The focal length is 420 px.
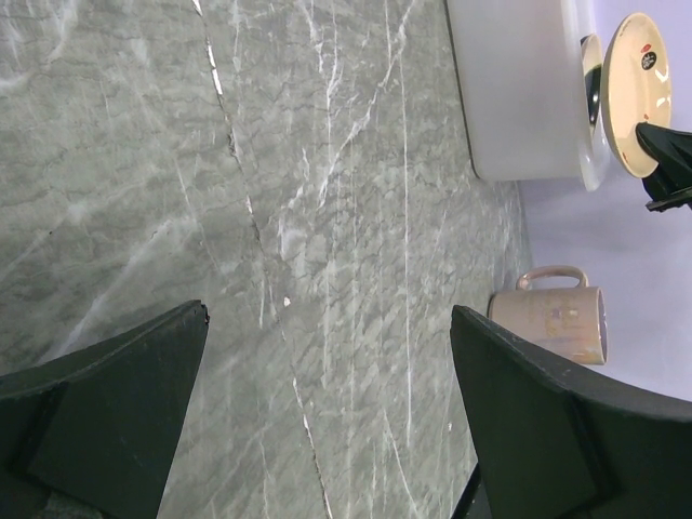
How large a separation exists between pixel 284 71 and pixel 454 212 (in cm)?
25.6

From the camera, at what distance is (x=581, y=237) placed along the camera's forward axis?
72.3 centimetres

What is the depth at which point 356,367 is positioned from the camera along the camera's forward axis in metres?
0.282

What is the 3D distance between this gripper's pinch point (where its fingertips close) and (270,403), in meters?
0.095

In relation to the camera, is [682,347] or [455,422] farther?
[682,347]

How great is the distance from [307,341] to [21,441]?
0.601ft

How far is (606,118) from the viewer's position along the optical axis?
15.29 inches

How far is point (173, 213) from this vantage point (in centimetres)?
18.2

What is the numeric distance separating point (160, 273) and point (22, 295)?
4.9cm

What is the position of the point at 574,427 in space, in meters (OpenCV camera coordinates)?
(0.037, 0.027, 0.068)

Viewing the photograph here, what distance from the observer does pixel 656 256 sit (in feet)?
2.215

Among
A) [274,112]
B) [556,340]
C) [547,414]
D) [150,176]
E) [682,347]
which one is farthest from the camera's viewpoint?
[682,347]

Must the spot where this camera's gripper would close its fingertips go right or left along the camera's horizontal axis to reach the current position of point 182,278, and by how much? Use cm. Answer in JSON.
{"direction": "left", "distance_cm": 6.5}

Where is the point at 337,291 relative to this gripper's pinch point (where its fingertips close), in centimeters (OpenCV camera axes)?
(0.2, 0.1, 12.3)

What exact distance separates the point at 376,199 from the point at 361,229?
0.034m

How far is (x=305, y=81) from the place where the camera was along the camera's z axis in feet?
0.860

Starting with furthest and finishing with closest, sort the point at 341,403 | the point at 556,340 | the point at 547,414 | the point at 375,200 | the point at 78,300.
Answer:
the point at 556,340
the point at 375,200
the point at 341,403
the point at 78,300
the point at 547,414

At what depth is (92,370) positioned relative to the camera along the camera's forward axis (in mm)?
85

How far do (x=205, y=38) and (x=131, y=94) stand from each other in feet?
0.181

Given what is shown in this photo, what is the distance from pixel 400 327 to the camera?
1.095ft

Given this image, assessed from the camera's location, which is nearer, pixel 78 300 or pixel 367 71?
pixel 78 300

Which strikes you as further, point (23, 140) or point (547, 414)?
point (23, 140)

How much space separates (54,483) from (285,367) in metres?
0.159

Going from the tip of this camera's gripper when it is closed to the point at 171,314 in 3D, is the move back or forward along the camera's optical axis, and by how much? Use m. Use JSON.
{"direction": "back", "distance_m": 0.022}

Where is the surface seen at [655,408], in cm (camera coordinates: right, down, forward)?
(4.6, 2.1, 6.1)

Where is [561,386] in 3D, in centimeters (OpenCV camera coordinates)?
(4.0, 2.3, 7.7)

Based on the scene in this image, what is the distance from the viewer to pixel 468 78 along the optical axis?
481 mm
